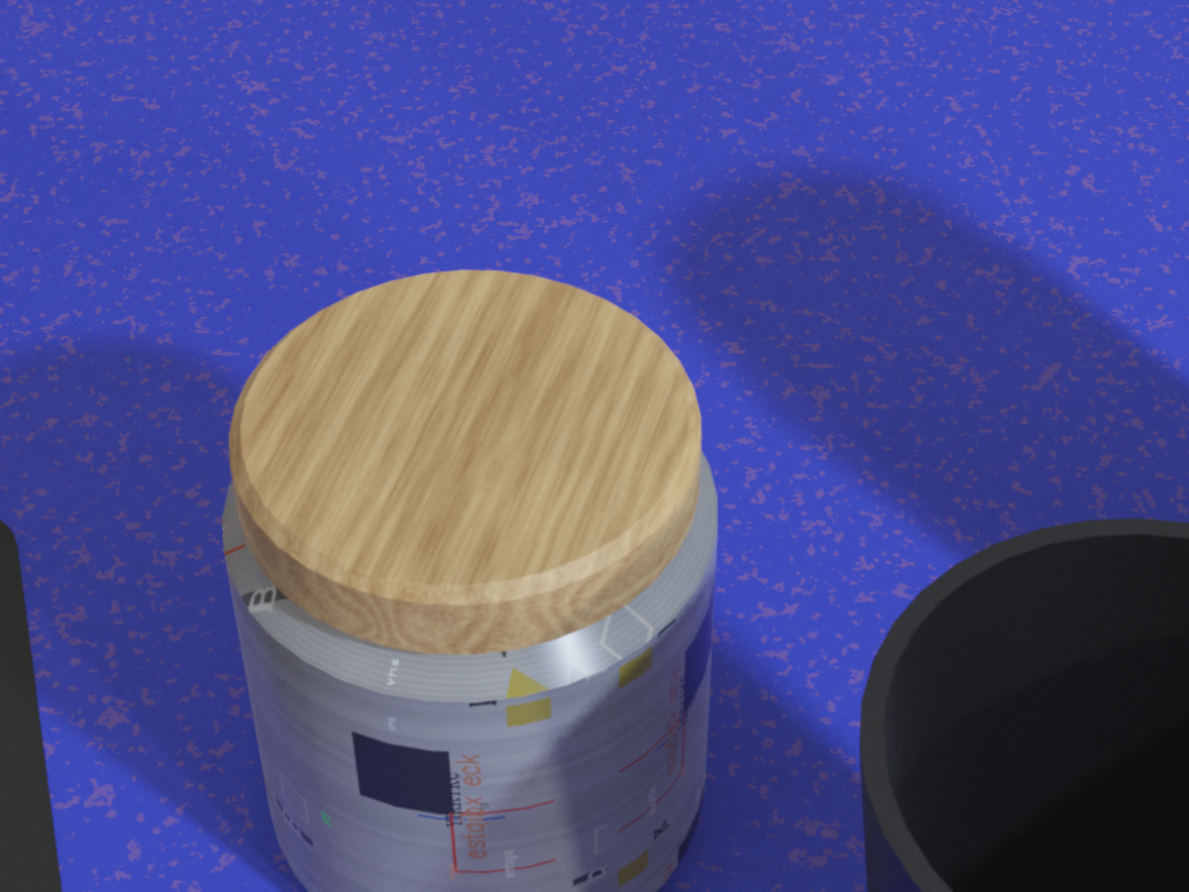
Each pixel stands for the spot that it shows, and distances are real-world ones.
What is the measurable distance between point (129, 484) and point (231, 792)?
83mm

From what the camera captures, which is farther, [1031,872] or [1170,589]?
[1031,872]

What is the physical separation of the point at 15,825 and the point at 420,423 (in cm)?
12.3

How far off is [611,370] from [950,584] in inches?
2.84

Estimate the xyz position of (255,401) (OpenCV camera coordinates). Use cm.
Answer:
(-5.2, -0.7, 35.0)

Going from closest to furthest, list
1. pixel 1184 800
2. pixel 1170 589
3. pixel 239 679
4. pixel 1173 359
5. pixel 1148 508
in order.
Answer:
pixel 1170 589 < pixel 1184 800 < pixel 239 679 < pixel 1148 508 < pixel 1173 359

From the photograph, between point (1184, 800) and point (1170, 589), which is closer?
point (1170, 589)

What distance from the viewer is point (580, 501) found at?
334 mm

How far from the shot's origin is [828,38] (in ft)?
1.898

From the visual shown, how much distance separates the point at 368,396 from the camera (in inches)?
13.79

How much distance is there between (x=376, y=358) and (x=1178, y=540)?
0.408ft

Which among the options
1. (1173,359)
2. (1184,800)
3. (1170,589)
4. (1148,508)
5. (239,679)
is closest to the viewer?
(1170,589)

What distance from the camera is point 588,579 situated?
32.7 cm

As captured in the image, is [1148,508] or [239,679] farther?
[1148,508]

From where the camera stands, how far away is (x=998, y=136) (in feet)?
1.805

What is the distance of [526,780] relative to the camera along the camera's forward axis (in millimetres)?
349

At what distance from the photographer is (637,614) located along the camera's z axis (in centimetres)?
34.2

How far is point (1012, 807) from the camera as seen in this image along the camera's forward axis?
34.4 centimetres

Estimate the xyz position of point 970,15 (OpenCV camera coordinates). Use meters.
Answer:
(0.096, -0.110, 0.585)

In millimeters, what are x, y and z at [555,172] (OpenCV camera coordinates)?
(-9, -64, 541)

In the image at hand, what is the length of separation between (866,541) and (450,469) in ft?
0.464

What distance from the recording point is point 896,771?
309mm

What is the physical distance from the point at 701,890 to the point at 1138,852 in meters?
0.083
